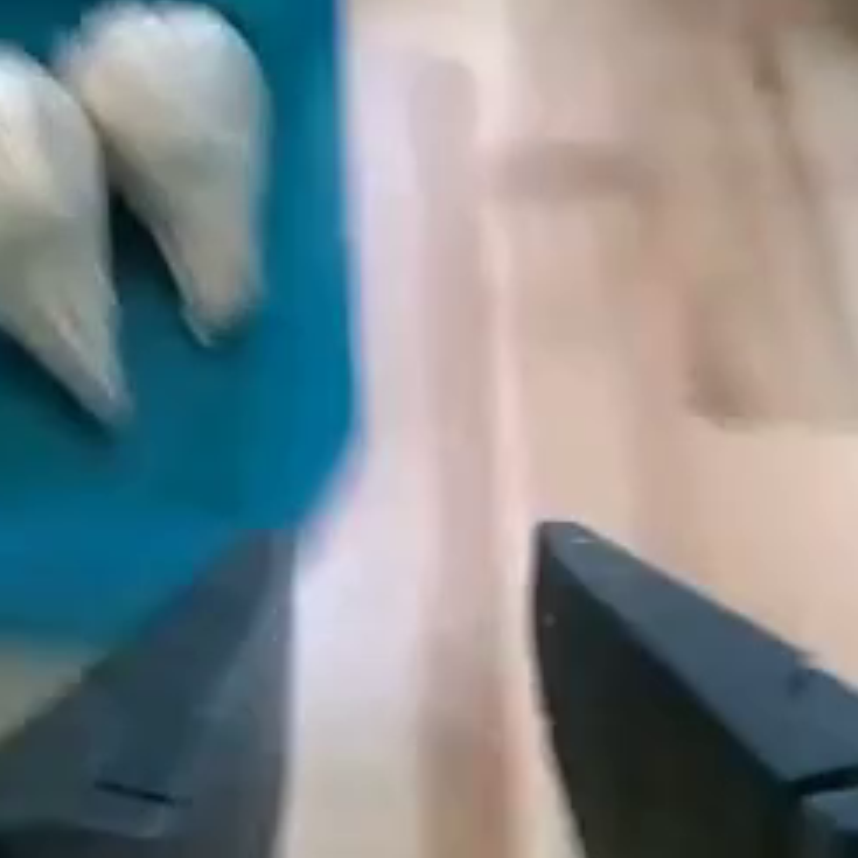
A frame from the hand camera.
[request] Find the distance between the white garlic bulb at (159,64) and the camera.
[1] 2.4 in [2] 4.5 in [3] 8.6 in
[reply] 3
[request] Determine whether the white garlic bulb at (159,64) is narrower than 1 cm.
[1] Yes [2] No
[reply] 2
